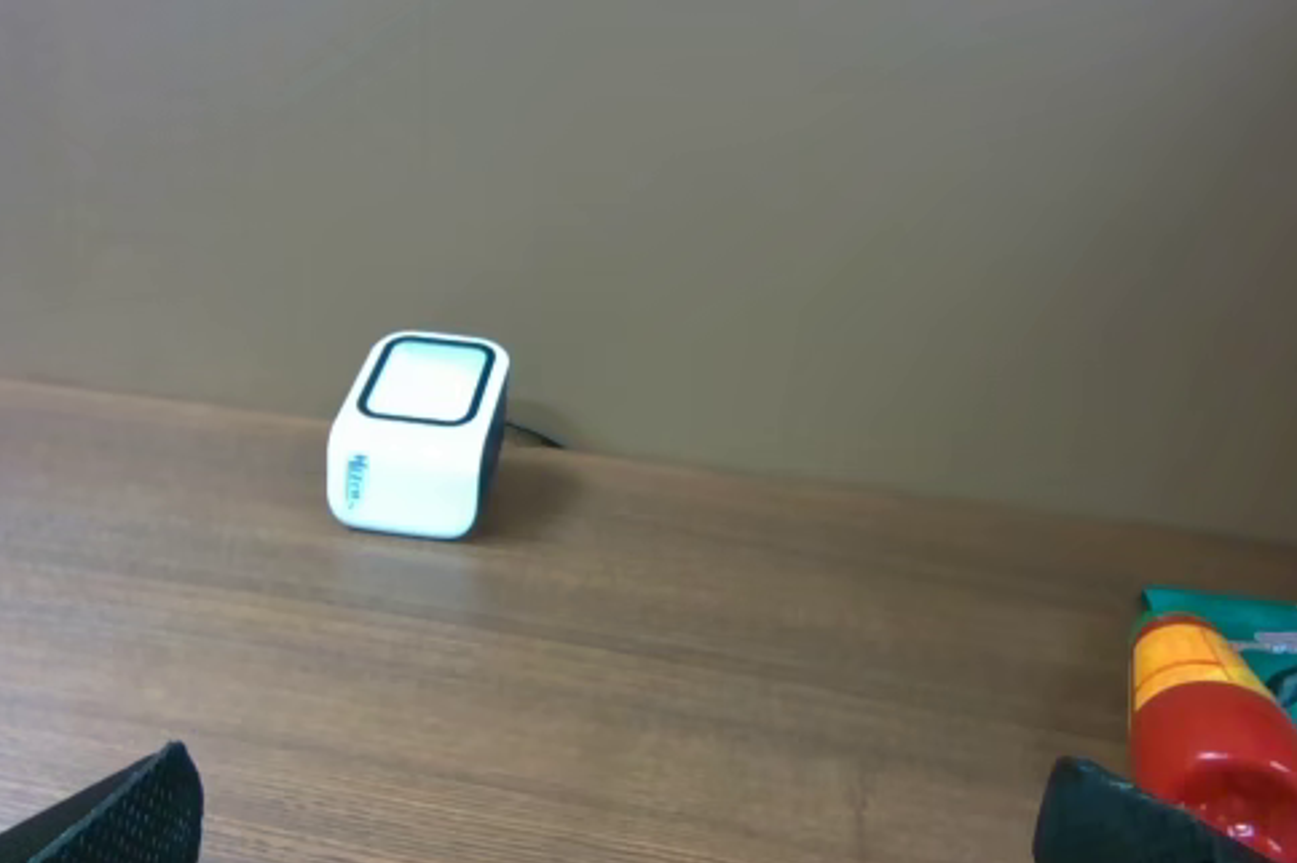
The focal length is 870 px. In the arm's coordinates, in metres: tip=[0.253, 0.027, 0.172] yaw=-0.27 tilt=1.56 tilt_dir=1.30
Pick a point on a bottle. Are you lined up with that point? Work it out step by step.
Bottle: pixel (1220, 751)
Where the gripper would land if lowered vertically: below the image
Error right in the image: about 0.228 m
Error up in the image: about 0.168 m
Image right, in the arm's axes = (cos(yaw), sin(yaw)) = (cos(-0.27), sin(-0.27)) = (0.964, -0.267)
Image up, in the arm's axes = (-sin(yaw), cos(yaw)) = (0.267, 0.964)
Move = error right * image right + error up * image up = 0.228 * (0.964, -0.267) + 0.168 * (0.267, 0.964) = (0.265, 0.101) m
Target = tip + move = (0.253, 0.027) + (0.265, 0.101) = (0.518, 0.128) m
Distance to move = sqrt(0.265^2 + 0.101^2) = 0.284 m
Lined up (within 0.02 m)? 0.284 >= 0.02, so no
